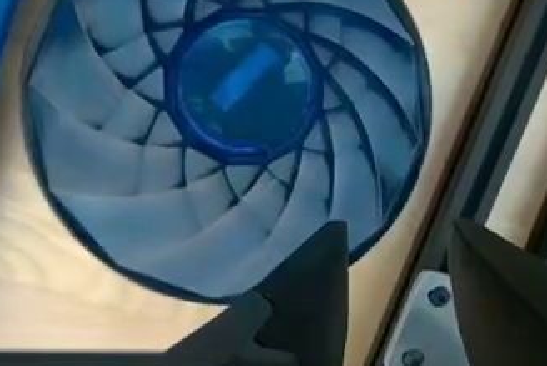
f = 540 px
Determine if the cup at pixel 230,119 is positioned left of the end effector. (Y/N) Y
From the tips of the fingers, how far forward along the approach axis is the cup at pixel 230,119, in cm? 2.0cm
